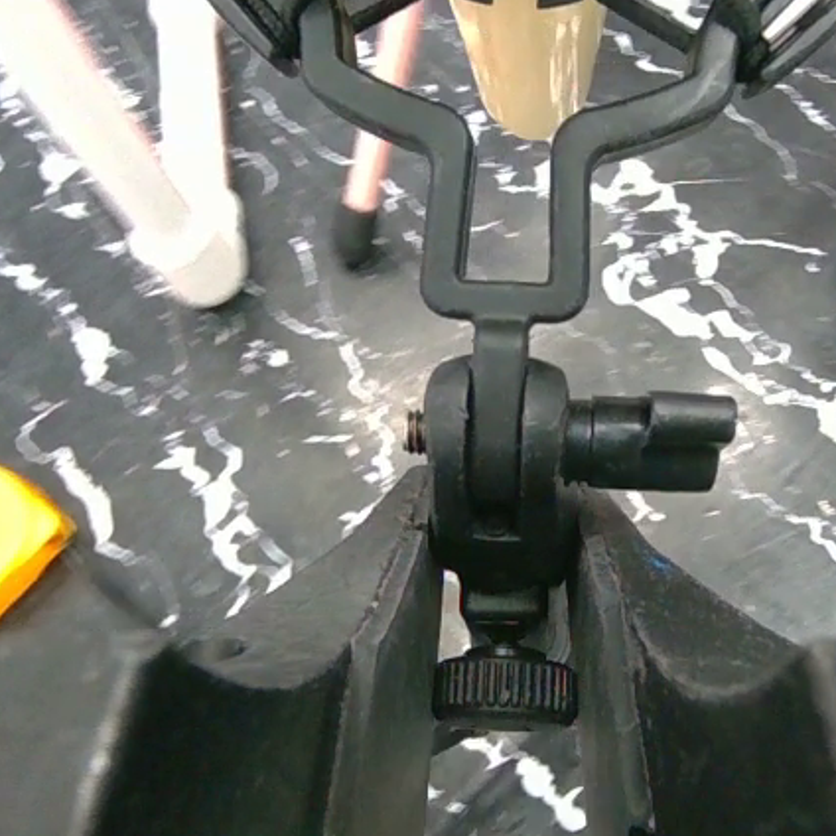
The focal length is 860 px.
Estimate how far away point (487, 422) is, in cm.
10.1
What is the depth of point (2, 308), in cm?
38.5
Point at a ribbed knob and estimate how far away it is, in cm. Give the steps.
Location: (501, 687)
Edges: (504, 647), (504, 730)
Apparent size = 730 - 647 = 83 px
True size ≈ 1.2 cm
Depth = focal length * true size / apparent size = 860 * 1.2 / 83 = 12.4 cm
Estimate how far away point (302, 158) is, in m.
0.40
